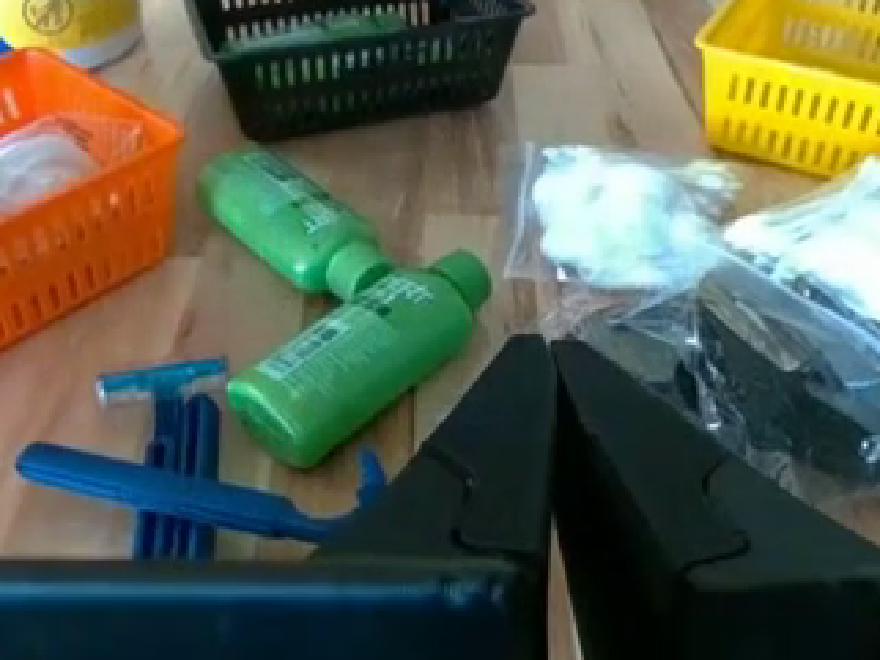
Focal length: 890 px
Q: Is it the black bin or the green Pert bottle near x=385, y=340 that's closer to the camera?
A: The green Pert bottle
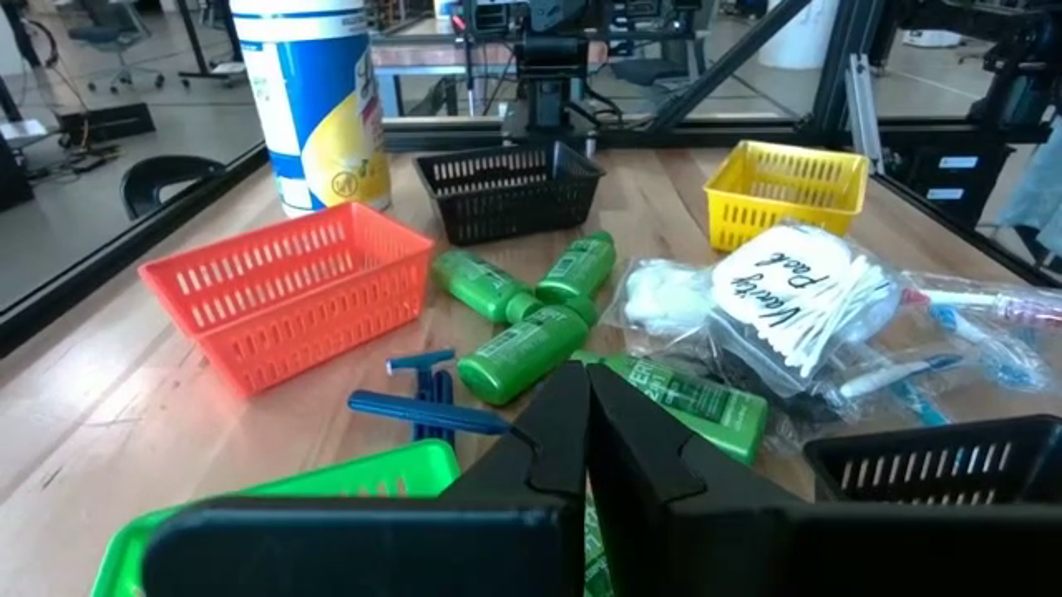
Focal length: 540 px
Q: Is it the black basket near x=510, y=191 or the green Pert bottle near x=581, y=271 that's closer to the camera?
A: The green Pert bottle
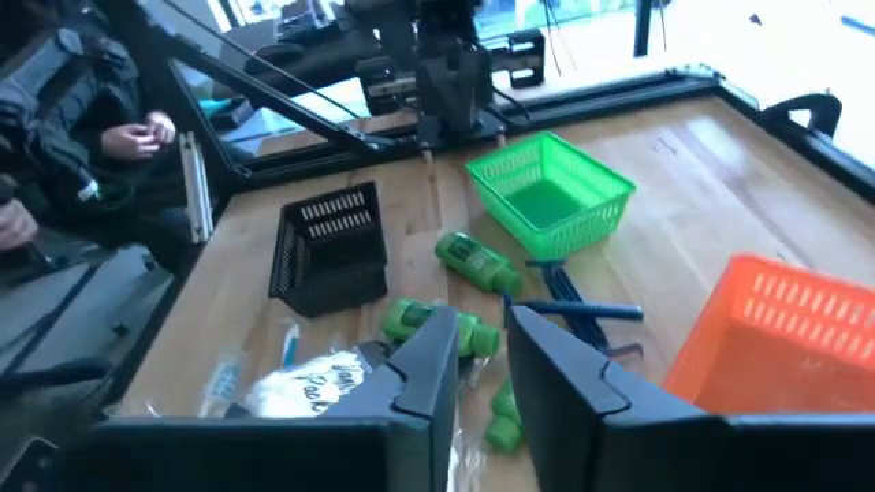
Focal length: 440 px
Q: Is it the green mini bottle near x=506, y=424 or the black bin near x=330, y=253 that's closer to the camera?
A: The green mini bottle
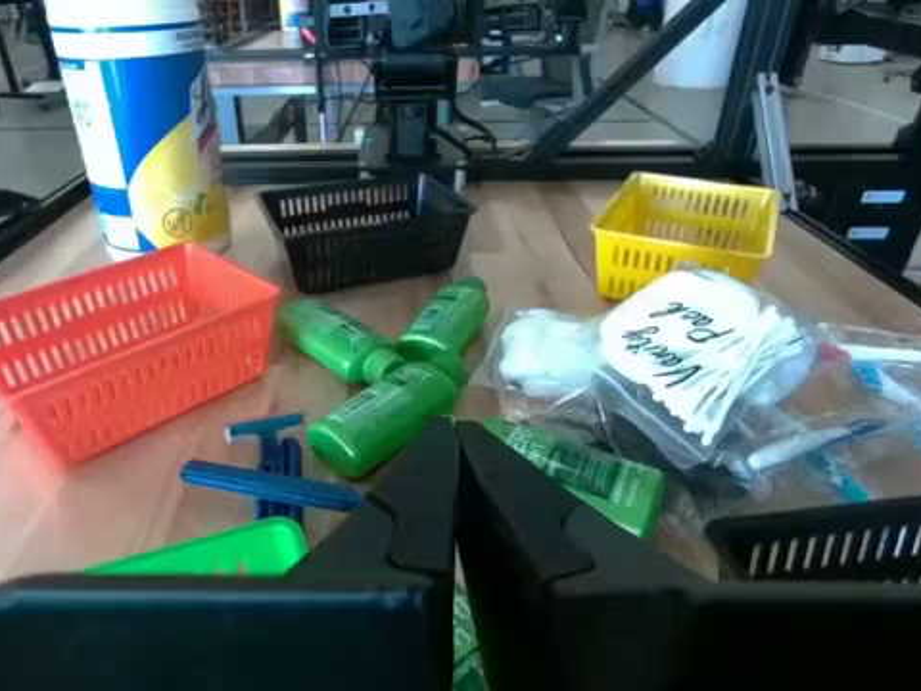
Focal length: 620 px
Q: Is it the black basket near x=367, y=231 or the green Pert bottle near x=614, y=482 that's closer to the camera?
A: The green Pert bottle
